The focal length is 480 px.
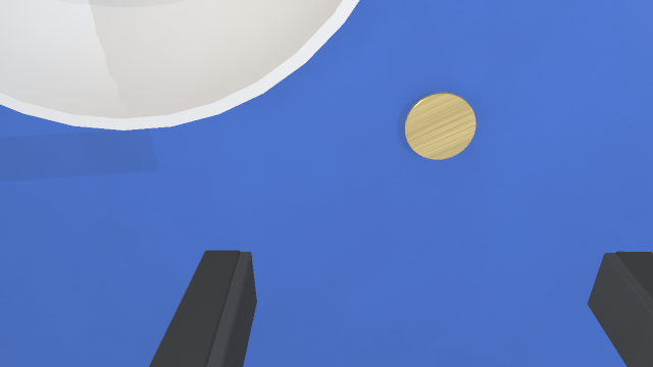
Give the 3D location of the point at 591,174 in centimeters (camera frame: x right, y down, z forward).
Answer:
(10.2, -0.3, 18.4)

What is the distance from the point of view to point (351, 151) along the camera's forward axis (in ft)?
0.601

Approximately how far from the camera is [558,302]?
0.697 feet

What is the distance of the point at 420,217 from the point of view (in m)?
0.195

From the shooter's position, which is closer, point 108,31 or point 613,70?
point 108,31

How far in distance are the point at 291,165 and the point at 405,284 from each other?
0.246 feet

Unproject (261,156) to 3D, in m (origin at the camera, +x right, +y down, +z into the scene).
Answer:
(-0.025, -0.010, 0.186)

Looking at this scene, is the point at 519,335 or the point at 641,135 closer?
the point at 641,135

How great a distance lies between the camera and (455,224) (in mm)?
196

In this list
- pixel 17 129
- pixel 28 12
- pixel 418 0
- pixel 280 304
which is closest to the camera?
pixel 28 12

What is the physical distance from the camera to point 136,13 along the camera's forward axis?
147 mm

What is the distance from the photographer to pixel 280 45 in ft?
0.399

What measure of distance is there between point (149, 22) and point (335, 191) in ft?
0.294

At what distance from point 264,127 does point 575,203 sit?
12.6cm

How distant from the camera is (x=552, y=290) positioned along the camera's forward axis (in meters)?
0.209

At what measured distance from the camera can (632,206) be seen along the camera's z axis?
0.621ft

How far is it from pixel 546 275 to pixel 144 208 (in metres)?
0.173
